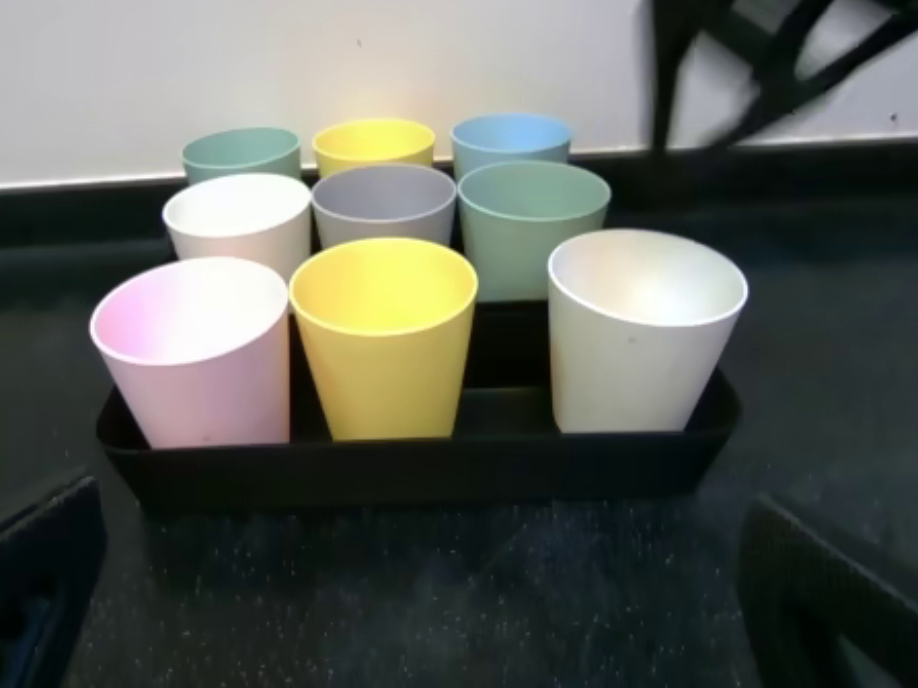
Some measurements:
**Question:** Suppose the pink cup located at [189, 325] gets flicked horizontally so it leaves the picture as soon as possible. Does it go left or right?
**Answer:** left

**Question:** Suppose the white cup located at [647, 290] gets bumped leftward in the photo. Does that move it toward the centre?
**Answer:** yes

**Question:** To centre the pink cup located at [189, 325] in the shot, which way should the camera pan, right or left?
**Answer:** left

**Question:** Were the wrist camera rolled upside down about its lens axis, would the white cup located at [647, 290] show up to the left or right of the yellow cup located at [383, 290]?
**Answer:** left

